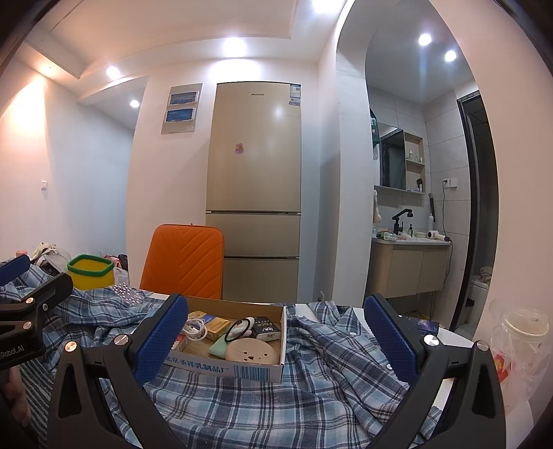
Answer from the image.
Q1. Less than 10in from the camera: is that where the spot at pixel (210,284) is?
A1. Nope

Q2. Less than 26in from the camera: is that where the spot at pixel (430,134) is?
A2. Nope

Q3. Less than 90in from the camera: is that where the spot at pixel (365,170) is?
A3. Yep

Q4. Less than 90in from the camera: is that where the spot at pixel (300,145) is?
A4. Yep

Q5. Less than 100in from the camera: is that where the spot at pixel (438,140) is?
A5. Yep

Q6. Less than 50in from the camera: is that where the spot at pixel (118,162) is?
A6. Nope

